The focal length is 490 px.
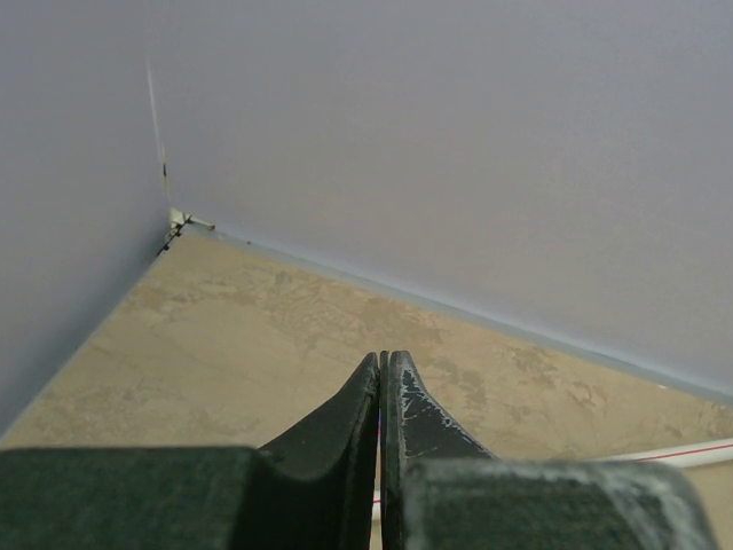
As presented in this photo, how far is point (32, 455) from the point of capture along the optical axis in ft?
0.114

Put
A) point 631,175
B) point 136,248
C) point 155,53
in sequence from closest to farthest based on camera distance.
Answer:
point 631,175 < point 155,53 < point 136,248

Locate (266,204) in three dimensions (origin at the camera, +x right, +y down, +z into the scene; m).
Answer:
(-0.127, -0.091, 0.653)

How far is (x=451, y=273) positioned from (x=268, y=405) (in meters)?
0.278

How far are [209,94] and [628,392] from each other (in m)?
0.632

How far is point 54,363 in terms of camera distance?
54.6cm

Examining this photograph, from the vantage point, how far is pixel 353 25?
46.3 centimetres

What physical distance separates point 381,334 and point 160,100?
375 millimetres

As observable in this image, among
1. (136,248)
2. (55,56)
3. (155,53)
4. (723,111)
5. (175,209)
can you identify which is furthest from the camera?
(175,209)

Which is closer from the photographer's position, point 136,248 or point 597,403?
point 597,403

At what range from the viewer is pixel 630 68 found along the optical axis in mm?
410

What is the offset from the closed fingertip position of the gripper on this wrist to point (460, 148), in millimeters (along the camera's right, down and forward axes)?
(93, -160, 365)

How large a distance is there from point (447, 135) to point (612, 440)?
0.411 m

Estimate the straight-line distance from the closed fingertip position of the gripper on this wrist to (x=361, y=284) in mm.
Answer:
526

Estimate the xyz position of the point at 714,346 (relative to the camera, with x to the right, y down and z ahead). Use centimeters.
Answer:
(45.3, 9.3, 59.4)

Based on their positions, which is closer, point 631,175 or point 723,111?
point 723,111

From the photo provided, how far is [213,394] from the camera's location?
1.757ft

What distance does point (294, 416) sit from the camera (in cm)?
53.2

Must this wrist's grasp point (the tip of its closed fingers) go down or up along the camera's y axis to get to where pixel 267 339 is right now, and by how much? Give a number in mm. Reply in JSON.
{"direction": "down", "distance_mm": 50}

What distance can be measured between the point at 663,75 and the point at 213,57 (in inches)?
17.29

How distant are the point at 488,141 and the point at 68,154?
40.8cm

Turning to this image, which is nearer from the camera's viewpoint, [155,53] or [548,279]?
[155,53]

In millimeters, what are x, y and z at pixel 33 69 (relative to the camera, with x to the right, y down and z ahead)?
(-270, -168, 429)

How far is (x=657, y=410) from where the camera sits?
606mm

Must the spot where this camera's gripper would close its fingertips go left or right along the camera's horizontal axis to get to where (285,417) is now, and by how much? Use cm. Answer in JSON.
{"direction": "left", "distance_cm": 9.1}

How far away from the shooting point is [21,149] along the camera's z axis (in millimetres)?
441

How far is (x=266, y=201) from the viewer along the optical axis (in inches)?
25.55
